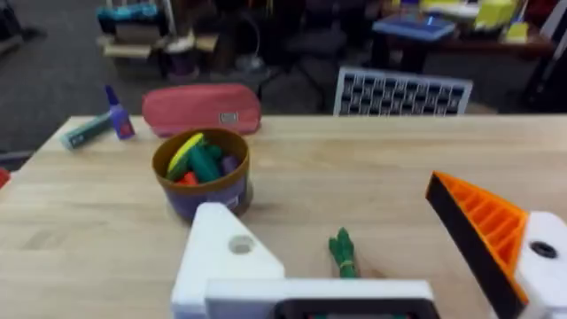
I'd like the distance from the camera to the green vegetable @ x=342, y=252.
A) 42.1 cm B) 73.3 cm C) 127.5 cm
A
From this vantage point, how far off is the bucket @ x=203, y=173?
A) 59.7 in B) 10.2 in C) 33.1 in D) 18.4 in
D
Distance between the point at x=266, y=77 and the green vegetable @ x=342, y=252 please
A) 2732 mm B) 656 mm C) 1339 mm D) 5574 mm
A
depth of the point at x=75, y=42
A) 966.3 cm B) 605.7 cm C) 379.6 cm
C
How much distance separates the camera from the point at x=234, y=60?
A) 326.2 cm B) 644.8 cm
A
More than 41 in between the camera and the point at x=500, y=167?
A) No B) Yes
A
